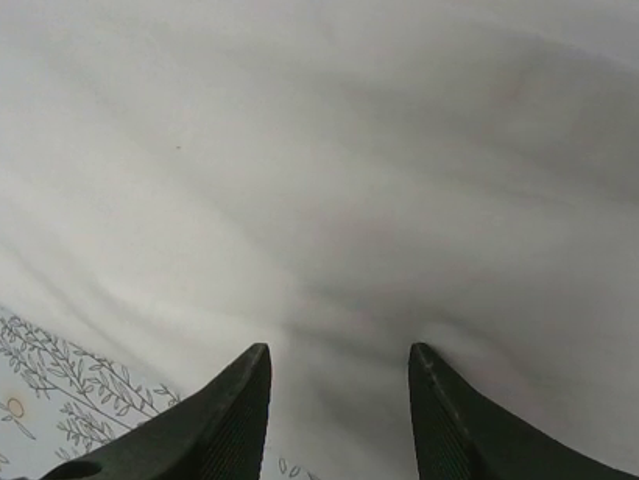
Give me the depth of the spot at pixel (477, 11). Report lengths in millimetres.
128
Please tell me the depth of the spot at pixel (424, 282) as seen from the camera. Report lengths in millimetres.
146
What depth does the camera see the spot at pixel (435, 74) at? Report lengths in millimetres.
135
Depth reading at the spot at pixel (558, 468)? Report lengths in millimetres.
72
